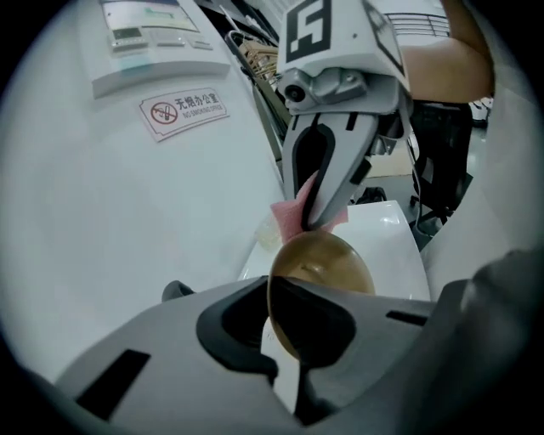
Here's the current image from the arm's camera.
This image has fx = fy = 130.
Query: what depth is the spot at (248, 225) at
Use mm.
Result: ~395 mm
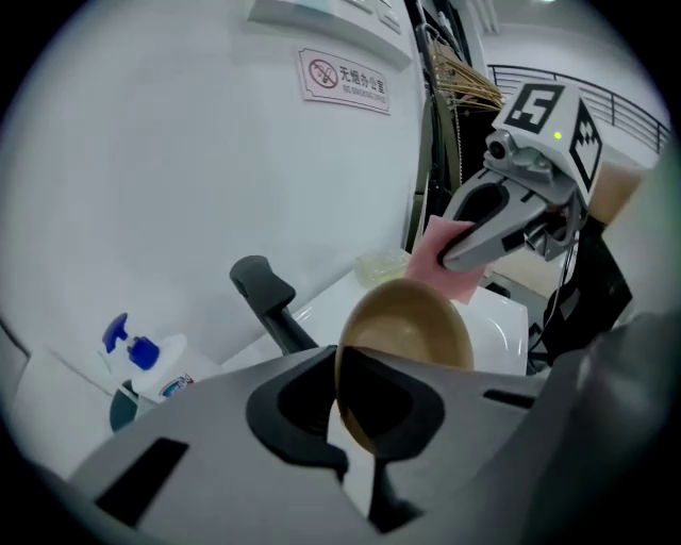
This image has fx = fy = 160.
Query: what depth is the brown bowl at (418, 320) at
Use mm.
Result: ~129 mm
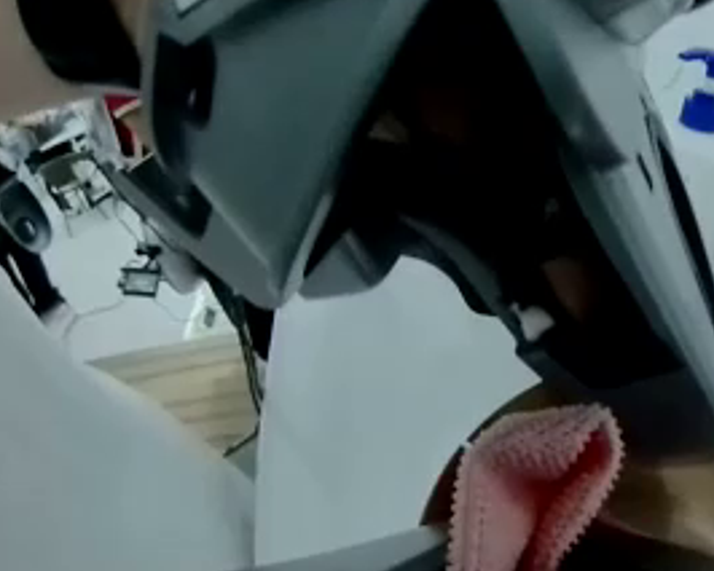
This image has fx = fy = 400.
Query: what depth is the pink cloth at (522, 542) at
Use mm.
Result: ~58 mm
